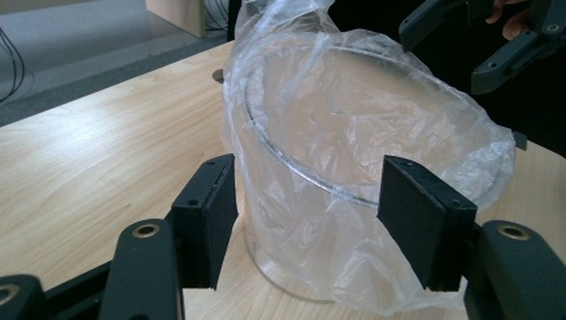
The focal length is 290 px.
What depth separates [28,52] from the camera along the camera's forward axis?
1497 mm

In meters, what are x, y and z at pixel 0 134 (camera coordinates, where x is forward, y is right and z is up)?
(0.319, -0.313, 0.029)

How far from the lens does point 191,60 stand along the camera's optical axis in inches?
19.18

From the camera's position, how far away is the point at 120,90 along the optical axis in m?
0.404

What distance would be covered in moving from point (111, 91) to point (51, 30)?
1.826m

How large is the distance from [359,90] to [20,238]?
31.8cm

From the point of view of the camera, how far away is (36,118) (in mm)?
344

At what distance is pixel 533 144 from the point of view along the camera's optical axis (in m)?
0.480

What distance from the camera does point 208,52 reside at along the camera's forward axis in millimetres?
515

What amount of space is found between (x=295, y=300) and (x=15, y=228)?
0.253m

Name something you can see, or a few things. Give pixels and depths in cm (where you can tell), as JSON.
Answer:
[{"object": "clear round container", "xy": [301, 267]}, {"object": "plastic bag", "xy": [374, 120], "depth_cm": 24.9}]

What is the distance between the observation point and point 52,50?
61.09 inches

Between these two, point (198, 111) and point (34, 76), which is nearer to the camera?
point (198, 111)

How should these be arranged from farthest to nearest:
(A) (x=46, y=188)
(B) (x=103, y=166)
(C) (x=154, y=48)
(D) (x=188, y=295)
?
(C) (x=154, y=48)
(B) (x=103, y=166)
(A) (x=46, y=188)
(D) (x=188, y=295)

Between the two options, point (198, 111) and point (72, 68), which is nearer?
point (198, 111)

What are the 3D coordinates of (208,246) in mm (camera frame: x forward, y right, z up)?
(73, -19, -22)

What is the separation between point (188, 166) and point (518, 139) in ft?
1.720

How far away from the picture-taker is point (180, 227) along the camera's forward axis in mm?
72
